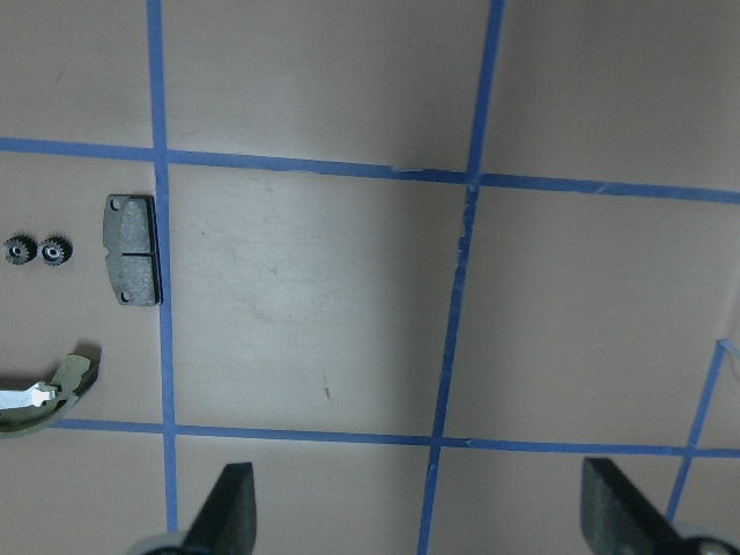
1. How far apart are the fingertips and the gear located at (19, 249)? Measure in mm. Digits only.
398
